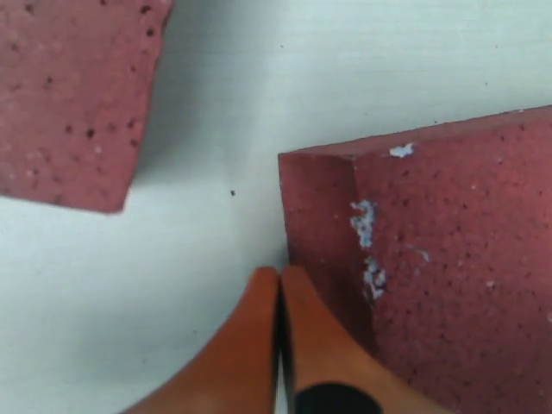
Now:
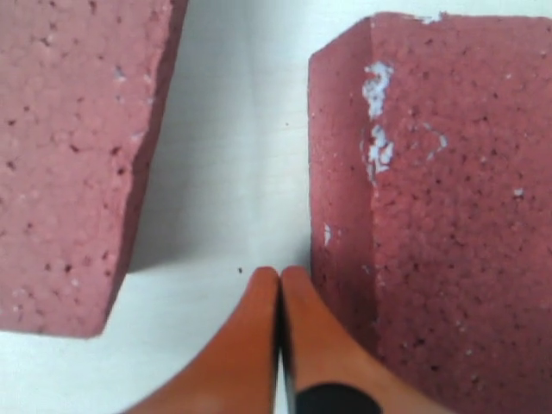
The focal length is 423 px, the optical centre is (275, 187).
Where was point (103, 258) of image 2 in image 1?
[129, 126]
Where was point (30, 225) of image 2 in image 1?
[50, 80]
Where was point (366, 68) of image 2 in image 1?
moved
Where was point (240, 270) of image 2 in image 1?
[232, 193]
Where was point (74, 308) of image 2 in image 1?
[96, 178]
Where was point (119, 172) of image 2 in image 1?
[148, 34]
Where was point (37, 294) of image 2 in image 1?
[55, 159]
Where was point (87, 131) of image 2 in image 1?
out of view
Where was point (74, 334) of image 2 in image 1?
[95, 206]
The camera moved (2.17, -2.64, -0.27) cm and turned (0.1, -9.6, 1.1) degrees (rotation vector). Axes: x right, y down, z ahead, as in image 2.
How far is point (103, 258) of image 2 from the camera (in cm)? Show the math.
Same point in image 1: (129, 126)
Lens distortion: small
With the camera's turn undone = (129, 126) rotated by (-0.1, 9.6, -1.1) degrees = (204, 131)
Disparity in y = 131 - 258 = -127 px
Pixels from centre = 131 - 187 = -56 px
Depth = (focal length * move down - pixels from centre * move ahead) / disparity = (423 * (-2.64) - (-56) * (-0.27)) / (-127) = (-1116.72 - 15.12) / (-127) = -1131.84 / (-127) = 8.9 cm
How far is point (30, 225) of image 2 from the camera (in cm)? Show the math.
Same point in image 1: (50, 80)
Lens distortion: small
With the camera's turn undone = (50, 80) rotated by (-0.1, 9.6, -1.1) degrees = (132, 92)
Disparity in y = 92 - 225 = -133 px
Pixels from centre = 92 - 187 = -95 px
Depth = (focal length * move down - pixels from centre * move ahead) / disparity = (423 * (-2.64) - (-95) * (-0.27)) / (-133) = (-1116.72 - 25.65) / (-133) = -1142.37 / (-133) = 8.6 cm
